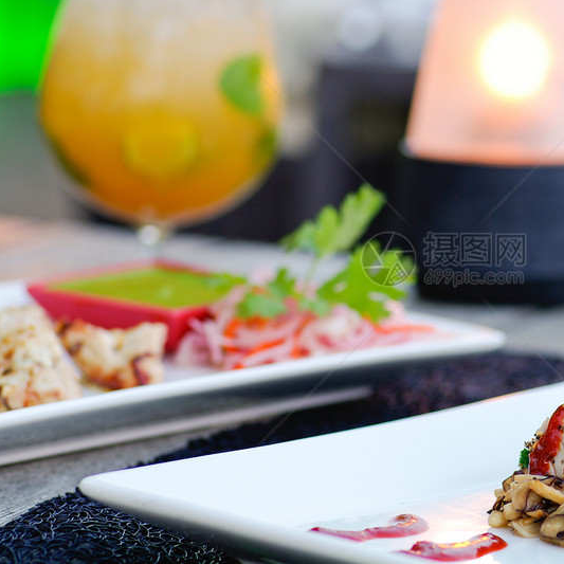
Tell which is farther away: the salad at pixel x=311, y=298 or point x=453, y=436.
the salad at pixel x=311, y=298
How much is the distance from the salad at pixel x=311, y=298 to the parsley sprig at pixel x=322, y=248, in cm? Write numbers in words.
three centimetres
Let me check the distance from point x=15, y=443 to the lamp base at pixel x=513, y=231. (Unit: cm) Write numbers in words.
thirty-two centimetres
